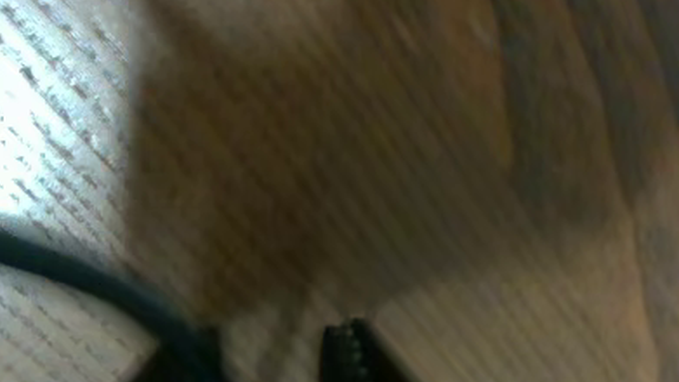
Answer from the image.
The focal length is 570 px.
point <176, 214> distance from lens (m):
0.09
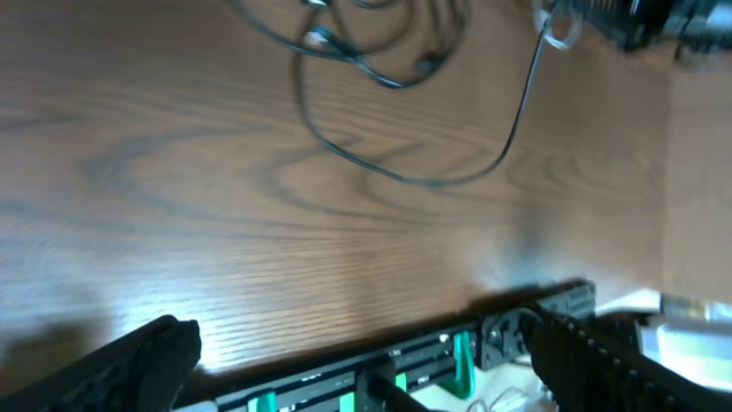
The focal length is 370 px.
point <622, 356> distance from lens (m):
0.07
